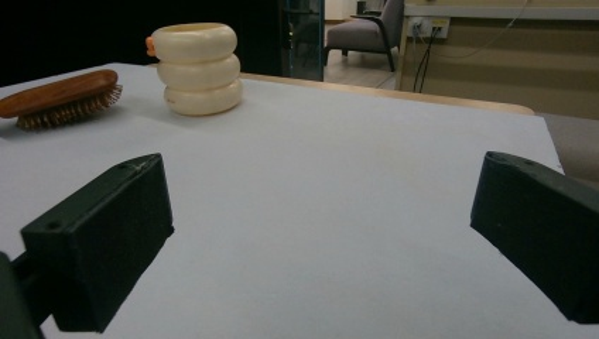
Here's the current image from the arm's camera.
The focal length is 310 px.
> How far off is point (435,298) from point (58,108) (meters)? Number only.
0.433
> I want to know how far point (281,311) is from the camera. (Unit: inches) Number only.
6.1
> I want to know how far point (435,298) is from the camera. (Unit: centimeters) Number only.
15.8
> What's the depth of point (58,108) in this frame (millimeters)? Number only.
361
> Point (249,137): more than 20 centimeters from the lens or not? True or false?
true
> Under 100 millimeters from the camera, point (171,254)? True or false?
false
